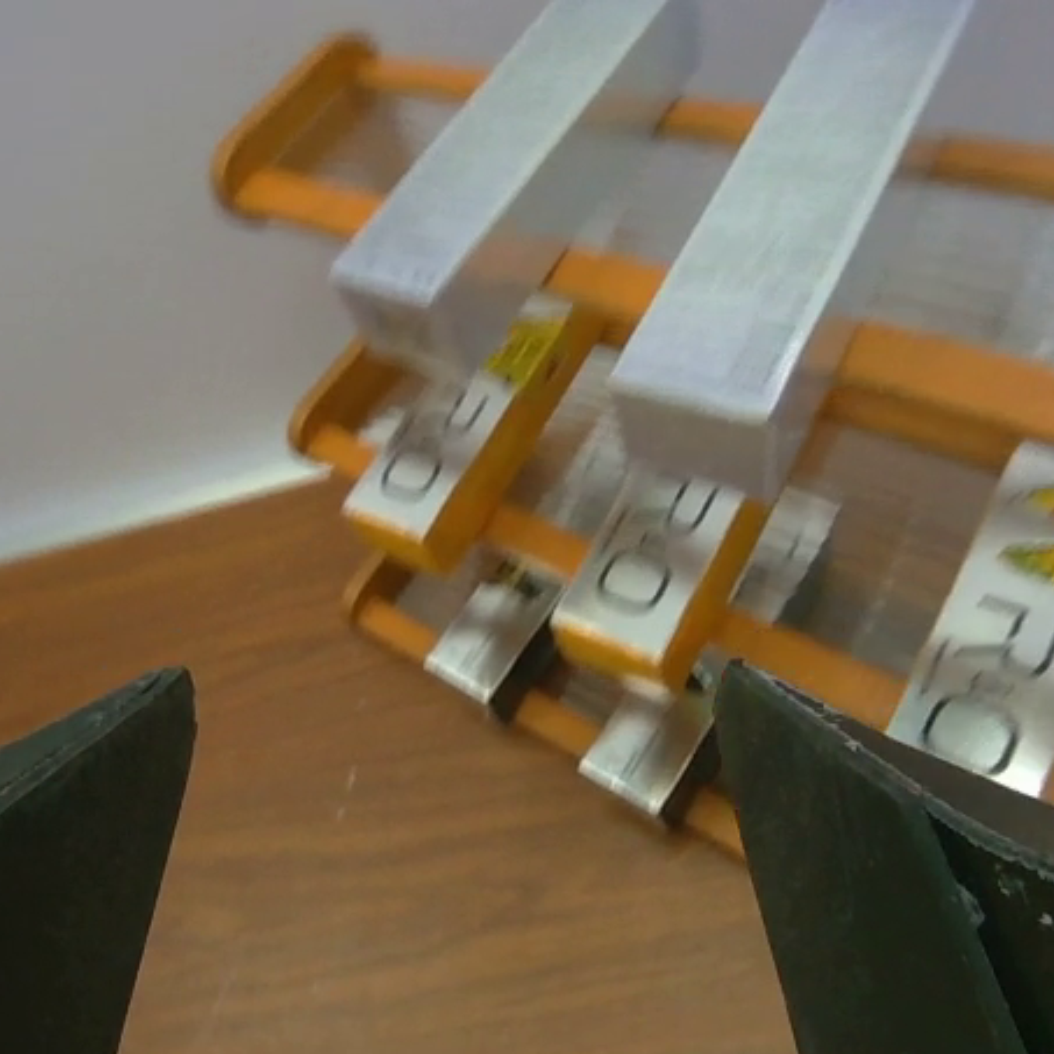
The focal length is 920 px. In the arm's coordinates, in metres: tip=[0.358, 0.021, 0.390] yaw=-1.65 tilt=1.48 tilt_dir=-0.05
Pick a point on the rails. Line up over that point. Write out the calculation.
Rails: at (1001, 166)
Spot straight below the gripper: (699, 1019)
Offset right in the picture ~ 0.150 m
Offset up in the picture ~ 0.188 m
Picture right, in the arm's axes = (cos(yaw), sin(yaw)) = (cos(-1.65), sin(-1.65)) = (-0.079, -0.997)
Picture up, in the arm's axes = (-sin(yaw), cos(yaw)) = (0.997, -0.079)
Move = offset right * picture right + offset up * picture up = 0.150 * (-0.079, -0.997) + 0.188 * (0.997, -0.079) = (0.176, -0.164) m
Goal = tip + move = (0.358, 0.021) + (0.176, -0.164) = (0.534, -0.143) m
Length of the move = sqrt(0.176**2 + (-0.164)**2) = 0.241 m
Lined up before the move (within 0.02 m)? 0.241 >= 0.02, so no
